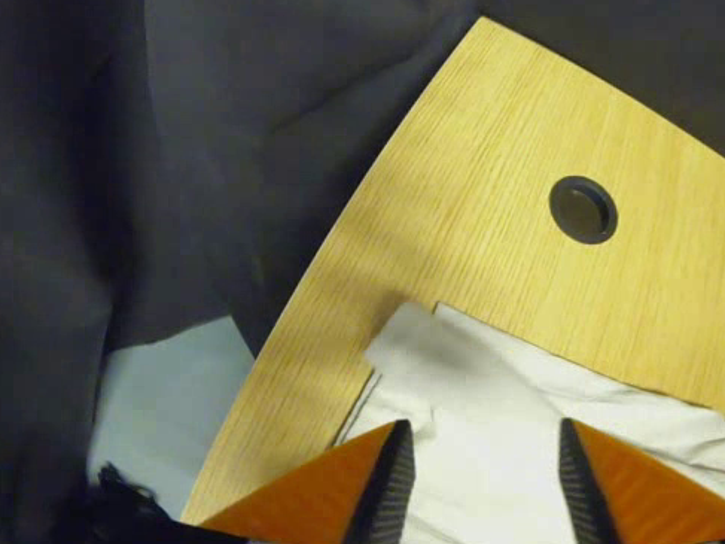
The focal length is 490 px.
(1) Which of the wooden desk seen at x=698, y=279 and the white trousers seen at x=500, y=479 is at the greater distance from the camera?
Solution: The wooden desk.
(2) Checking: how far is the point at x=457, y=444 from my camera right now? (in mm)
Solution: 263 millimeters.
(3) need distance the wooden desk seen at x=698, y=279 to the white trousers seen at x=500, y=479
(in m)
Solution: 0.243 meters.
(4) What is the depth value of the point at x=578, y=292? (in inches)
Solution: 12.0 inches.
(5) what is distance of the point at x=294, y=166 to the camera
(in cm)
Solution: 43.0 centimeters.
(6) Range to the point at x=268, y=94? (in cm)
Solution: 35.6 centimeters.
